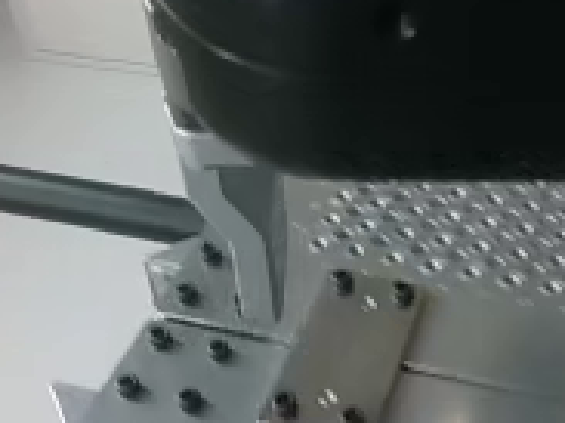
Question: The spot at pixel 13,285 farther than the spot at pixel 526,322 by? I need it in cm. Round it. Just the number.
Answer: 120

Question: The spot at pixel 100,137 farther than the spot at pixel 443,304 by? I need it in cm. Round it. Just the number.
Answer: 137

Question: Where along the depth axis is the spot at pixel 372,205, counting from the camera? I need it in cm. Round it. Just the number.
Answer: 51

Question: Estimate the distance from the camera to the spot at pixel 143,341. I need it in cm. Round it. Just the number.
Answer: 44

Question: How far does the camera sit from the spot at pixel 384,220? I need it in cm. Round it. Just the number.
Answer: 50

